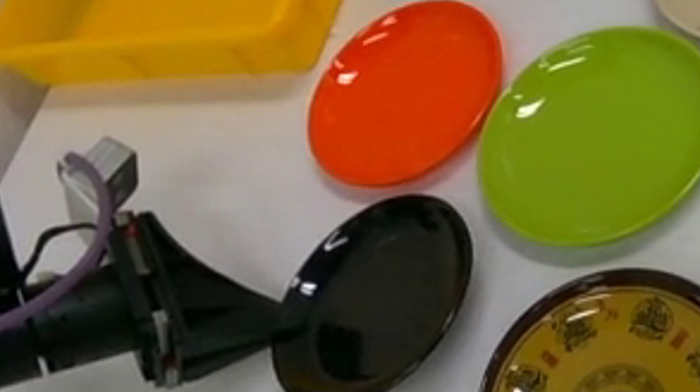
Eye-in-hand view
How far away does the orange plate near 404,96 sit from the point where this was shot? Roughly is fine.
65 centimeters
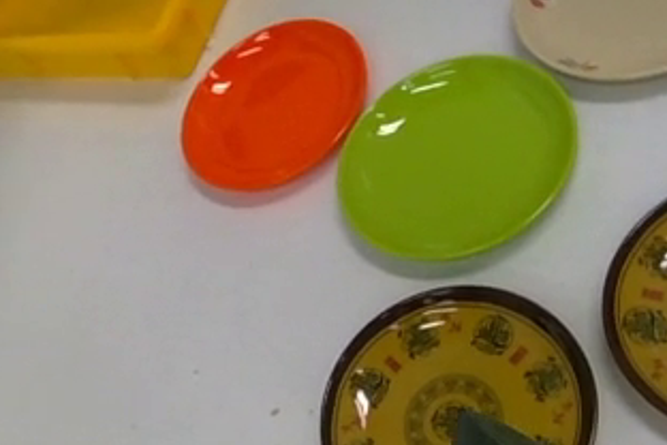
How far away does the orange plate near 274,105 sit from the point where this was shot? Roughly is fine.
63 centimeters
